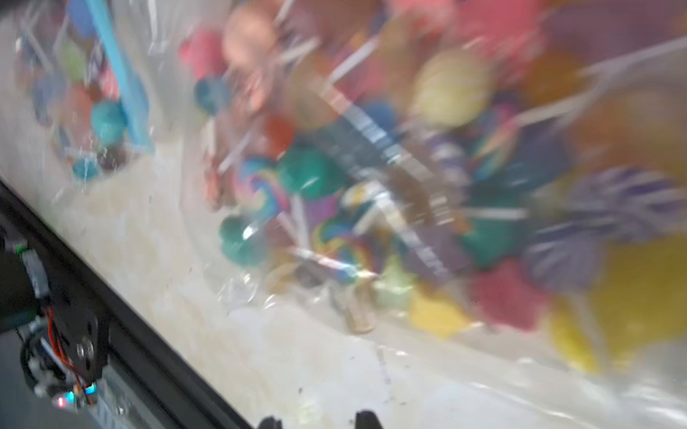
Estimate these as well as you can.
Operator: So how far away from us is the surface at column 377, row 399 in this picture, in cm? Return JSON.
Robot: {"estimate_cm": 17.3}
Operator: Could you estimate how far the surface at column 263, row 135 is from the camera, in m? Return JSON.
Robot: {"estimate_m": 0.172}
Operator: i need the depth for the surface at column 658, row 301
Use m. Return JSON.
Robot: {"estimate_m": 0.117}
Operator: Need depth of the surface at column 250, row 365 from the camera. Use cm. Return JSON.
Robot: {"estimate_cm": 21.3}
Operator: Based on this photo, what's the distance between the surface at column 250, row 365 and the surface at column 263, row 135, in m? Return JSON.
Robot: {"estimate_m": 0.120}
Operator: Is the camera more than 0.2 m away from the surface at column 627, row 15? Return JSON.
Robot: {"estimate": false}
